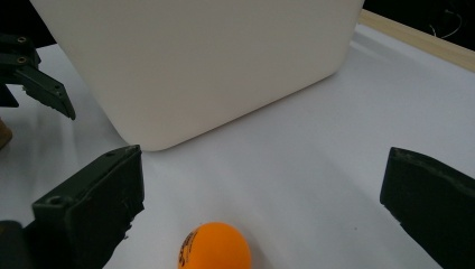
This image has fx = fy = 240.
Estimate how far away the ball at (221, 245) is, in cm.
12.9
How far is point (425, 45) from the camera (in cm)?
35.0
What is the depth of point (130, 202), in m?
0.068
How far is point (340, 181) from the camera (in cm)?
18.8
